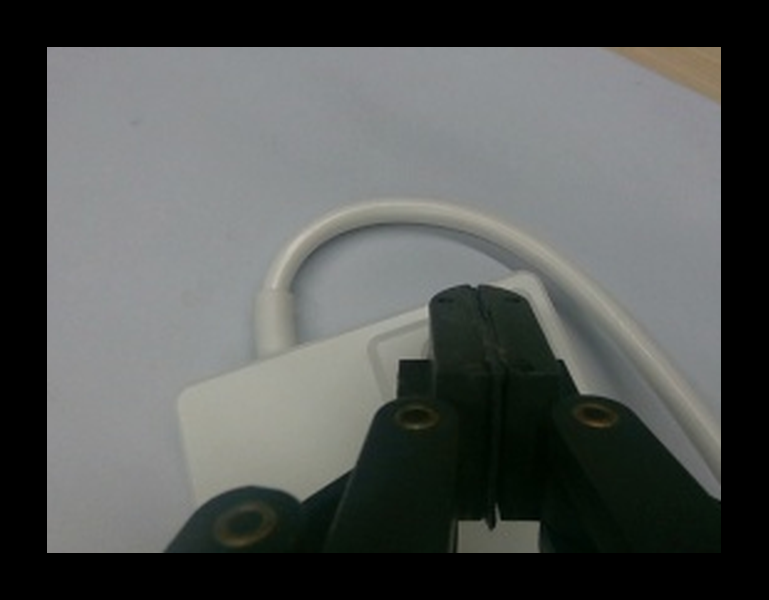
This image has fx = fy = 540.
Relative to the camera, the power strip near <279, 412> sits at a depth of 11.4 cm.
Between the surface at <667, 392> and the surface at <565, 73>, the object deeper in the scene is the surface at <565, 73>.
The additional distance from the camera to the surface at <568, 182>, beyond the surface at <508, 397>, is 8.3 cm.
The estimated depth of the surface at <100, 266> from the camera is 15.7 cm.
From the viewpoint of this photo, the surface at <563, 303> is 14.1 cm away.
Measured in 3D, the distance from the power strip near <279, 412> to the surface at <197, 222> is 7.3 cm.
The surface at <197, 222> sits 16.0 cm from the camera.
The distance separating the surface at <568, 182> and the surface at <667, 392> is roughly 7.0 cm.
